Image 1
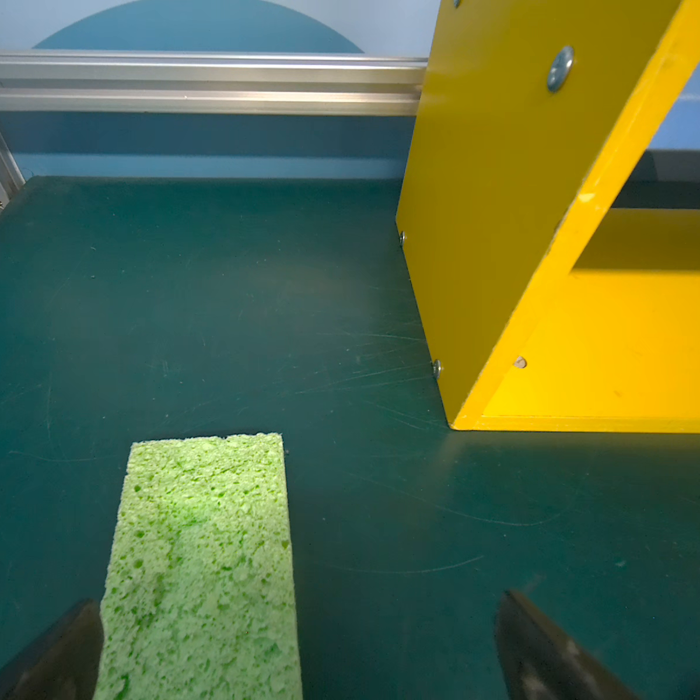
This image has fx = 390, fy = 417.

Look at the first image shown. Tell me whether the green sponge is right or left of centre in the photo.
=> Left
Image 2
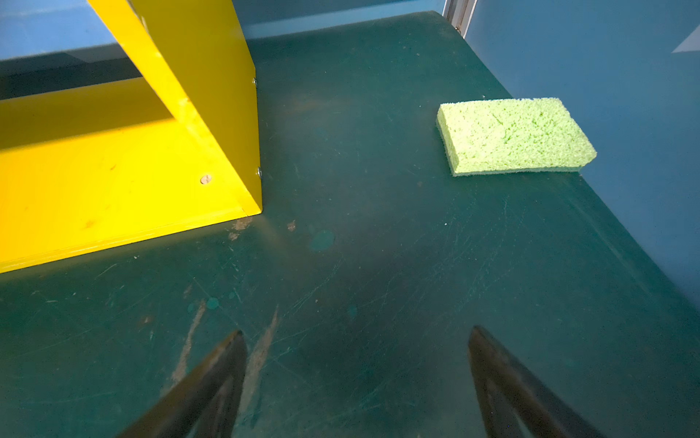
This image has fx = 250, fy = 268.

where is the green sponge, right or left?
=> Right
